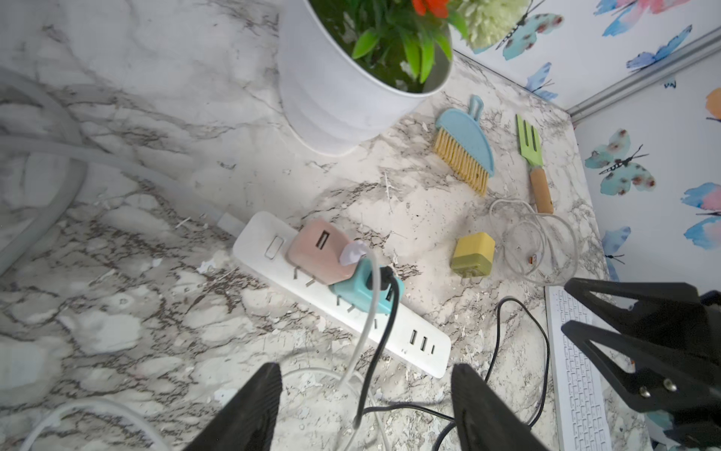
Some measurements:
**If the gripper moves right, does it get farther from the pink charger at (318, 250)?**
yes

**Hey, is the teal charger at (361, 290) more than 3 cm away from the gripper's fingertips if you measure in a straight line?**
yes

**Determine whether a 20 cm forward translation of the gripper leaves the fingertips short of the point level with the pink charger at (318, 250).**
no

